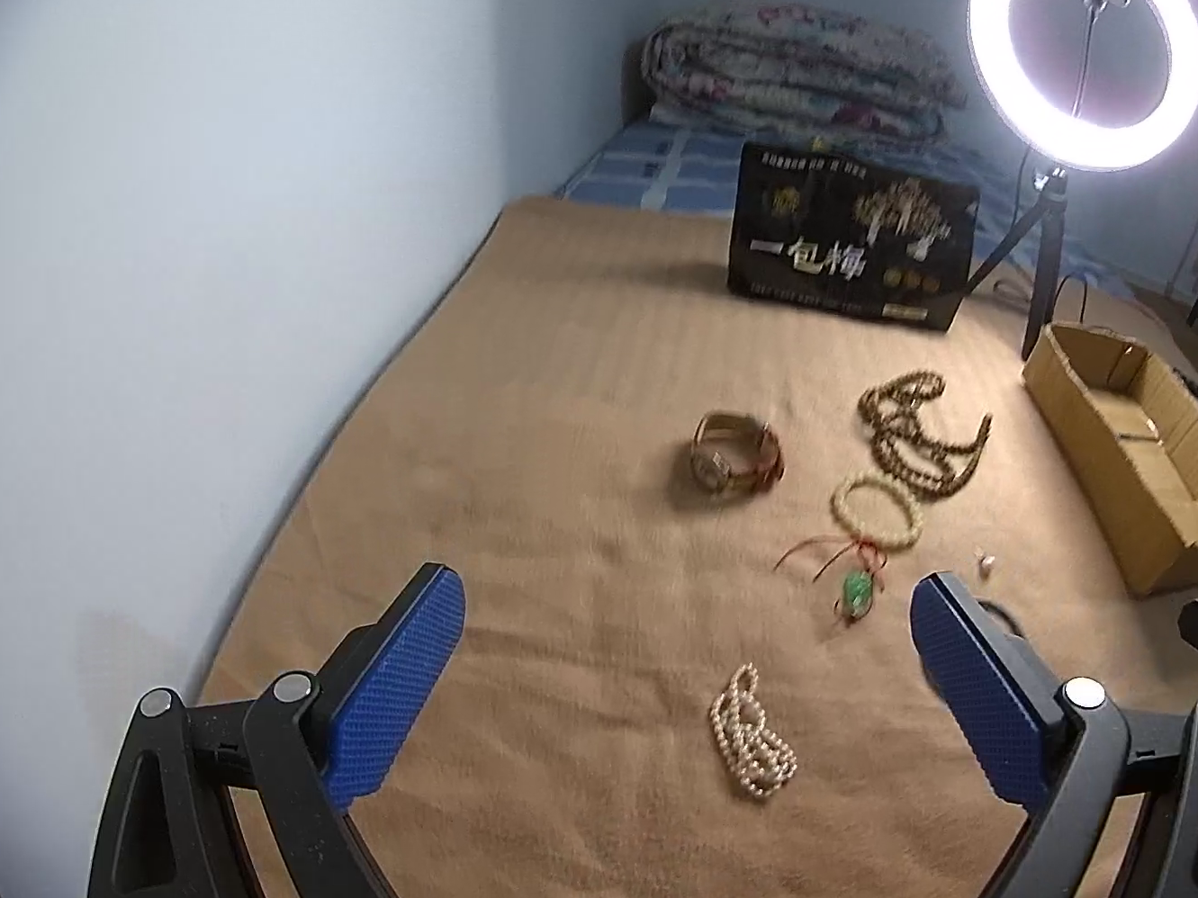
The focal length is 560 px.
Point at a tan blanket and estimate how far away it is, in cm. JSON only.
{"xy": [556, 821], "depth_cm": 19.5}
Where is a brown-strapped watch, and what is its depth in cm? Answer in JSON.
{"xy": [742, 431], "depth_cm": 37.2}
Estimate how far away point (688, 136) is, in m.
1.07
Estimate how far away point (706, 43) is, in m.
0.99
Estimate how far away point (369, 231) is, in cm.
37.3
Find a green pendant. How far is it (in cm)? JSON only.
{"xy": [857, 594], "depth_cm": 29.3}
